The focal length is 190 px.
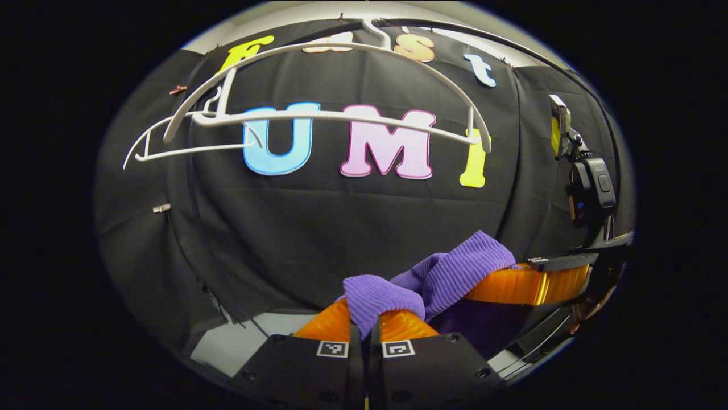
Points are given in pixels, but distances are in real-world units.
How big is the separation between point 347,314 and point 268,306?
114.7 cm

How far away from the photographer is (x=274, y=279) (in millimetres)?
759

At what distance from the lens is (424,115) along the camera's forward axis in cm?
55.5

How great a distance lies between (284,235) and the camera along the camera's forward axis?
67.6cm

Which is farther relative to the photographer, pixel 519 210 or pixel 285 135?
pixel 519 210

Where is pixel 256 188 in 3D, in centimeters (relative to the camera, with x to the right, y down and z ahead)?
(-40.9, -8.3, 60.3)

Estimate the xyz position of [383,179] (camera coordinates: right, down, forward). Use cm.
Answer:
(6.7, -11.1, 62.7)

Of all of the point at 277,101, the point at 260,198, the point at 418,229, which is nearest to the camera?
the point at 277,101

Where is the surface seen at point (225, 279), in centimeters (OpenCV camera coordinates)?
(-80.2, 47.2, 75.0)

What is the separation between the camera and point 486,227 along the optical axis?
73.6 centimetres

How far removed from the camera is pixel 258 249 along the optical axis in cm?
69.4

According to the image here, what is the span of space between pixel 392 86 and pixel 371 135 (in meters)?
0.237

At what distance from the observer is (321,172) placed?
1.990 ft

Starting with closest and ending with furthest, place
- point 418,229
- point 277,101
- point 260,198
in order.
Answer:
point 277,101, point 260,198, point 418,229

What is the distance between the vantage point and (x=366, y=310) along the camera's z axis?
100mm

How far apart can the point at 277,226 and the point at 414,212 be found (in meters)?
0.538

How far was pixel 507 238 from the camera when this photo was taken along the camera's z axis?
0.716 meters

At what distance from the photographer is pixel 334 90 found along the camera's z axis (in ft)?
1.669

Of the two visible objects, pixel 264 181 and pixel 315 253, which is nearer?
pixel 264 181

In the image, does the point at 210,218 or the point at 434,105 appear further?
the point at 210,218

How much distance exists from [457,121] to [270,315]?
1.626 meters

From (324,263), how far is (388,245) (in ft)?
0.936

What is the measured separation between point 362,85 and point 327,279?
91.5 cm
